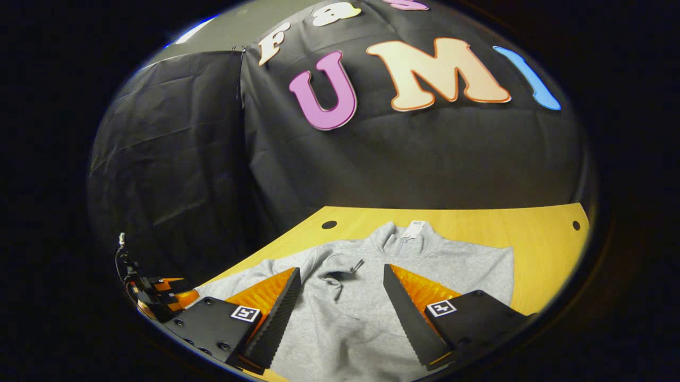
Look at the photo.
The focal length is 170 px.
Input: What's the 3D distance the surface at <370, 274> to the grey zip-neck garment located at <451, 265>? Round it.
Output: The distance is about 0.17 metres.
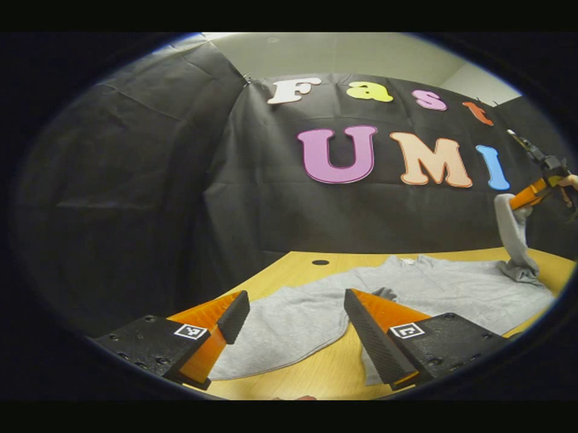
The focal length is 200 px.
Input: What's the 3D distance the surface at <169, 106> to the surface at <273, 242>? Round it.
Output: The distance is about 0.71 metres.
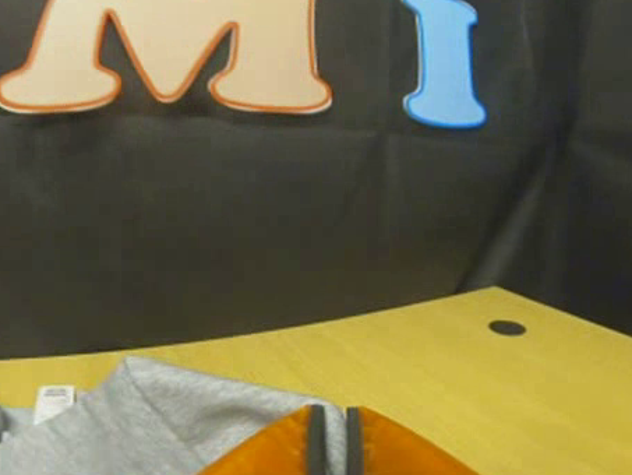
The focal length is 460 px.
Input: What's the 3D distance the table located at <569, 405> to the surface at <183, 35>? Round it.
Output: The distance is about 0.62 metres.
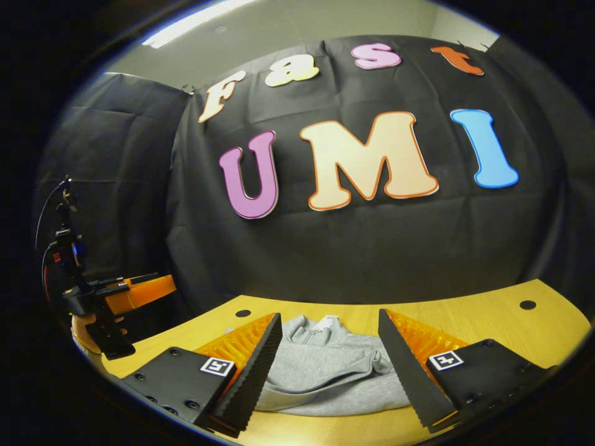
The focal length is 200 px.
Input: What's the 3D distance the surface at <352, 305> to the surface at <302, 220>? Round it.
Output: The distance is about 0.34 metres.
